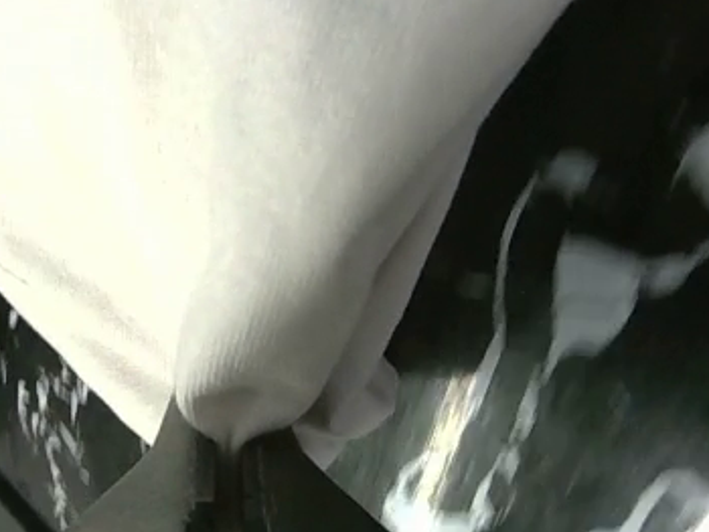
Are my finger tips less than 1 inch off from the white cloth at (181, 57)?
No
